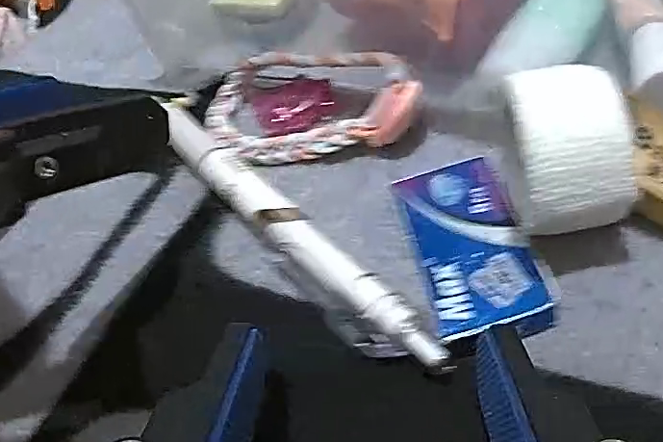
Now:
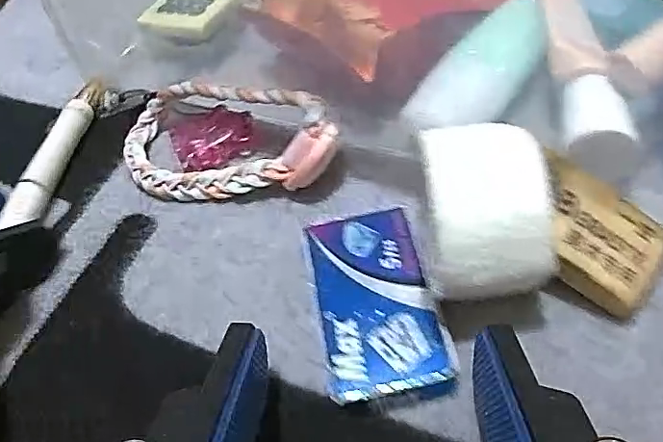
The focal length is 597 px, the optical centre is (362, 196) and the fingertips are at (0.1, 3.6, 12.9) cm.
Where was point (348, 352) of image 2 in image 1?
[449, 294]
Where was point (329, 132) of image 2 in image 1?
[412, 88]
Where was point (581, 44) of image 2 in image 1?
out of view
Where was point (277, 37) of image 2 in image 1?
[351, 9]
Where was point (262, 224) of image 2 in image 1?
[351, 181]
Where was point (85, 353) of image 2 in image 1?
[174, 318]
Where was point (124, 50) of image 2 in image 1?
[199, 32]
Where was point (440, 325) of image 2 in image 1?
[535, 261]
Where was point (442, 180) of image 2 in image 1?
[527, 115]
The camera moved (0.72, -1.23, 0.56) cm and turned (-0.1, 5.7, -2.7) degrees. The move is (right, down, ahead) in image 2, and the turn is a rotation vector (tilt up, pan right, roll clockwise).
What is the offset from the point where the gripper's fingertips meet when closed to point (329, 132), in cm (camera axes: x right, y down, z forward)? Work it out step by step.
Same point in image 1: (412, 88)
Lens distortion: small
Corrected for the turn = (412, 88) rotated by (0.1, -5.7, 2.7) degrees = (358, 88)
Shift in y = 88 − 132 = -44 px
Pixels from centre = 88 − 196 = -108 px
Depth = (focal length × move down − pixels from centre × move ahead) / shift = (597 × (-1.23) − (-108) × 0.56) / (-44) = (-734.31 − (-60.48)) / (-44) = -673.83 / (-44) = 15.3 cm
Right of the camera = (x − centre x) × depth / focal length = (329 − 362) × 15.3 / 597 = -0.8 cm
Down from the camera = (y − centre y) × depth / focal length = (132 − 196) × 15.3 / 597 = -1.6 cm
Offset = (right, down, depth) − fingertips = (-0.8, -1.6, 15.3) − (0.1, 3.6, 12.9) = (-0.9, -5.2, 2.4) cm
Between the fingers? no
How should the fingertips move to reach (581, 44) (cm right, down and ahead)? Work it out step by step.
Same point in image 1: out of view, so can't triangulate
Estimated depth ≈ 11.3 cm
Right of the camera ≈ 4.5 cm
Down from the camera ≈ -3.1 cm
Offset = (right, down, depth) − fingertips = (4.5, -3.1, 11.3) − (0.1, 3.6, 12.9) = (4.4, -6.7, -1.6) cm
Between the fingers? no
